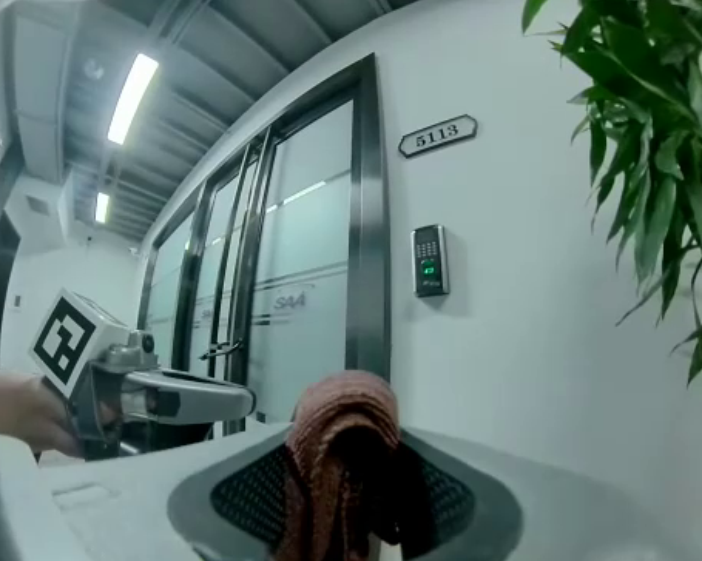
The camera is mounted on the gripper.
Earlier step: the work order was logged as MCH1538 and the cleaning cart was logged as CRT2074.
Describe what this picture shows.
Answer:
A wide-angle indoor view shows a brown cloth held in a gripper in front of a white wall with frosted doors, a sign, a wall-mounted electronic device and a green plant.
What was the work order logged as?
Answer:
The work order was logged as MCH1538.
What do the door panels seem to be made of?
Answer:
Frosted glass
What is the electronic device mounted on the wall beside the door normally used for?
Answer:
It is normally used to control who can get in through the door.
Tell me by how much the number plate located at [438, 137] is farther from the camera than point [522, 298].
Answer:
My estimate is 23.9 centimetres.
